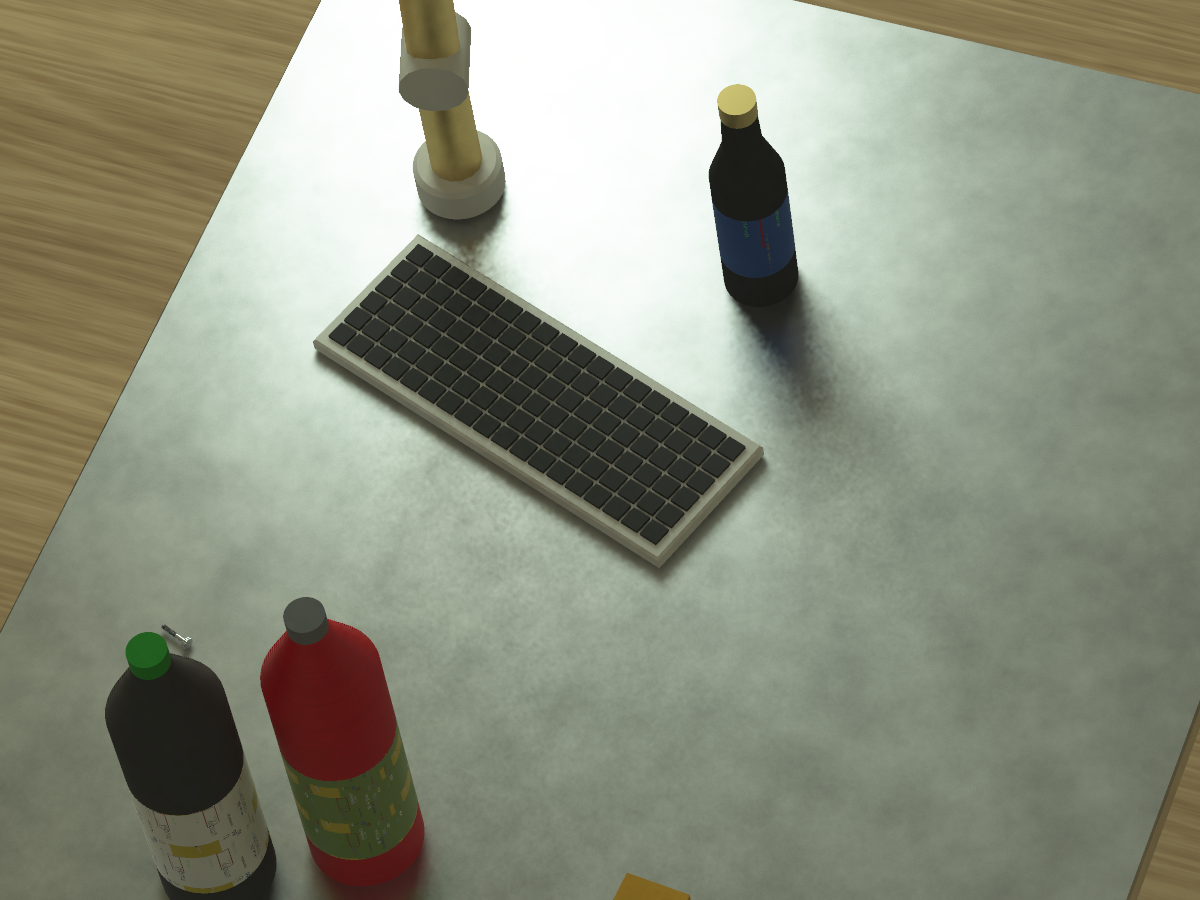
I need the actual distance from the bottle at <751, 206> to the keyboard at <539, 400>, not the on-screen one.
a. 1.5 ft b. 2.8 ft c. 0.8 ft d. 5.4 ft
c.
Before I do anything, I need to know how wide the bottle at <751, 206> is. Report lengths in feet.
0.2 ft
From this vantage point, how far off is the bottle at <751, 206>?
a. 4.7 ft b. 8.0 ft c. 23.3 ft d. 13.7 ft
d.
